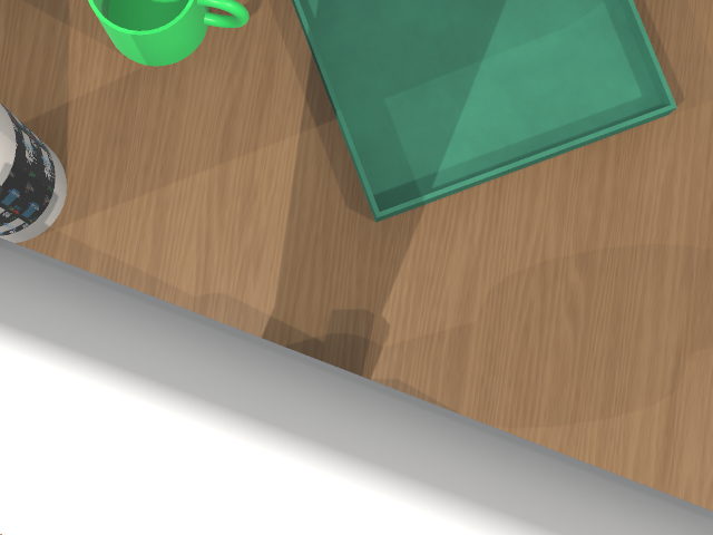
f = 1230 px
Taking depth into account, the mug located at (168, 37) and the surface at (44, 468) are 72 cm apart.
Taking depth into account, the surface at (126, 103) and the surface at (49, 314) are 76 cm apart.
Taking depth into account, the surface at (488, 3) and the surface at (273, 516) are 80 cm apart.
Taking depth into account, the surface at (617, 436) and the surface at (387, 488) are 74 cm apart.
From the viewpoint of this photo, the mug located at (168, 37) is 92 cm away.
